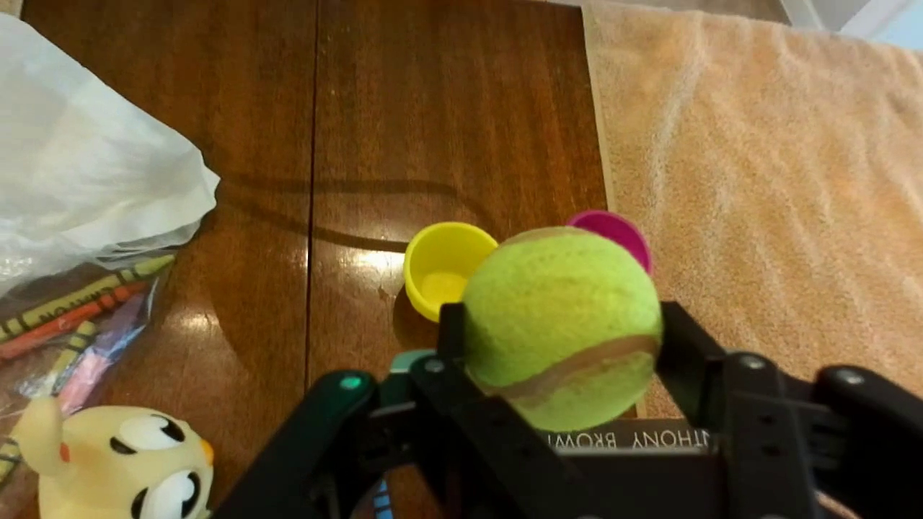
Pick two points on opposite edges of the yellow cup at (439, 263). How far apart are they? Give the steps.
Physical span ≈ 5.7 cm
Endpoints: (412, 304), (467, 223)
Span in pixels = sqrt((467 - 412)^2 + (304 - 223)^2) = 98 px
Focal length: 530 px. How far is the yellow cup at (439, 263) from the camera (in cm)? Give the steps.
Distance from the camera = focal length * physical span / span in pixels = 530 * 5.7 / 98 = 30.8 cm
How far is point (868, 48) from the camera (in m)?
0.52
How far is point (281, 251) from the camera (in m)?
0.31
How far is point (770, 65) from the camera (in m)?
0.48
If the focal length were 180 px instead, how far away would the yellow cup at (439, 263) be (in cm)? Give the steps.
Distance from the camera = focal length * physical span / span in pixels = 180 * 5.7 / 98 = 10.5 cm
